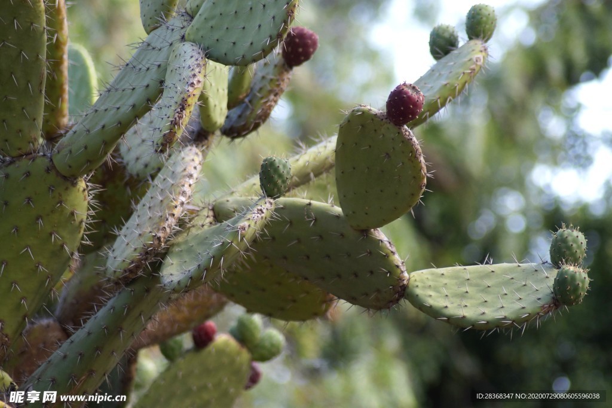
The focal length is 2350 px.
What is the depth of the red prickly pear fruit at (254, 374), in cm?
314.4
